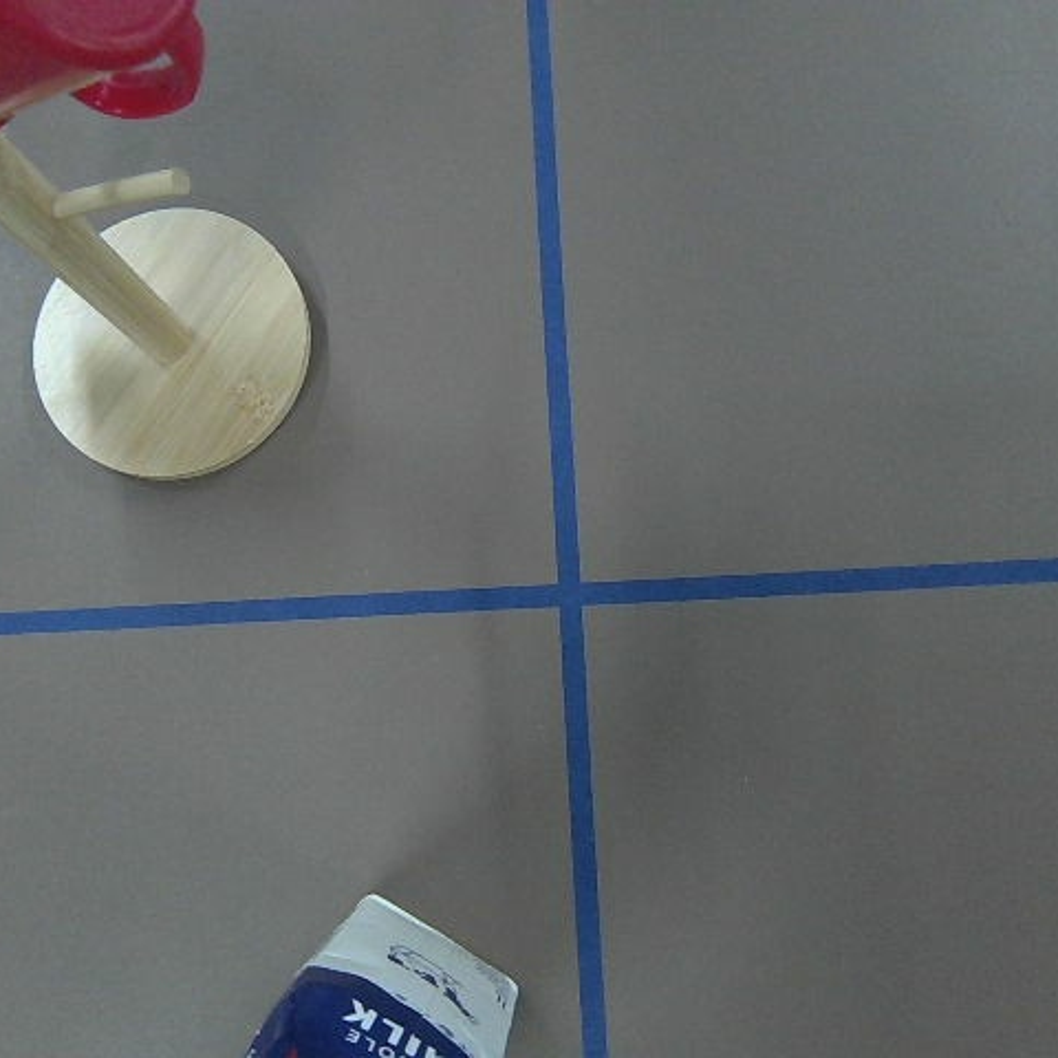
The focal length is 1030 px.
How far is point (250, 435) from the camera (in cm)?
45.4
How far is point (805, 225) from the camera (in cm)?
46.4
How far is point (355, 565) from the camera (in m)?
0.46
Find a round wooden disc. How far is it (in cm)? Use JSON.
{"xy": [153, 419], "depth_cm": 45.8}
